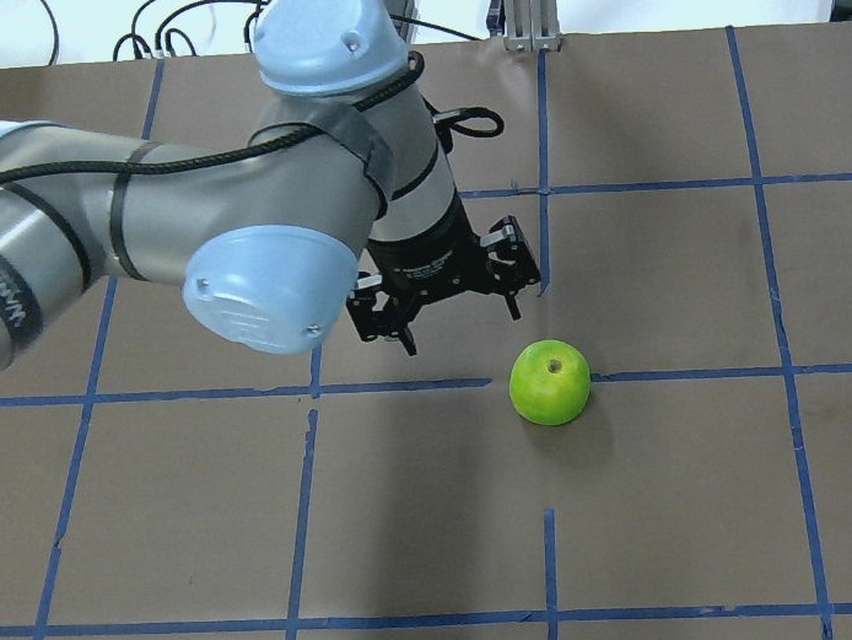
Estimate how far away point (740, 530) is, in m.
0.807
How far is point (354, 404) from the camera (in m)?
0.884
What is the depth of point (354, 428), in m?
0.874
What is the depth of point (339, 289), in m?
0.435
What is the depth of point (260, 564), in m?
0.823
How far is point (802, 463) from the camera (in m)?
0.832
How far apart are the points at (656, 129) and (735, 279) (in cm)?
21.9
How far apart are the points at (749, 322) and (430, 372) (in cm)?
33.9
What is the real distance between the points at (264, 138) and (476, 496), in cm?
46.9
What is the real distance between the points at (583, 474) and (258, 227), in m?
0.492
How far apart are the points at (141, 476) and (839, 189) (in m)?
0.805
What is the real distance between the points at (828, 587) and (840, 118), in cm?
55.0
